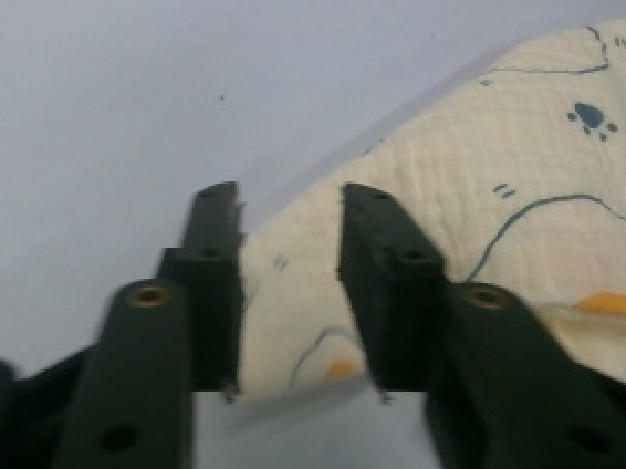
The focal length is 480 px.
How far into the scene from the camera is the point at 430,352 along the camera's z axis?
8.1 centimetres

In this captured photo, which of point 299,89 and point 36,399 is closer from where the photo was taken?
point 36,399

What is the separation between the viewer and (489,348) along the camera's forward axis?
0.07m

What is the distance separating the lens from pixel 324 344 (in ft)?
0.43

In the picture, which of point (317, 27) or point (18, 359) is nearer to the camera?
point (18, 359)

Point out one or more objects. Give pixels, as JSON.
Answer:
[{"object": "cloth", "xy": [565, 160]}]

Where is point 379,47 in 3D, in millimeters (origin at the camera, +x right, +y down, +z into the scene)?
(27, -77, 201)

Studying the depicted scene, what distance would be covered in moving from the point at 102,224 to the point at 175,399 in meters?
0.12

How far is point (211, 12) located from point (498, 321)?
17.9cm

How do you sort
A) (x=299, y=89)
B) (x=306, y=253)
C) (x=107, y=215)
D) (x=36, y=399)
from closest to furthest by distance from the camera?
(x=36, y=399)
(x=306, y=253)
(x=107, y=215)
(x=299, y=89)

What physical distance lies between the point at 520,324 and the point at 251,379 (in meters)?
0.09

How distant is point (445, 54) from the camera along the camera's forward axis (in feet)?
0.67

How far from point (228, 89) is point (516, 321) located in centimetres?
14.6

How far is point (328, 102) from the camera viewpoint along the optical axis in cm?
18.8

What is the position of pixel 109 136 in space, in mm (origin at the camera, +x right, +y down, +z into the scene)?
(-76, -37, 172)

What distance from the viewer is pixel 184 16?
0.642 ft

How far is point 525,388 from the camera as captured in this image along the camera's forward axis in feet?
0.20

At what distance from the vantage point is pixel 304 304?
133mm
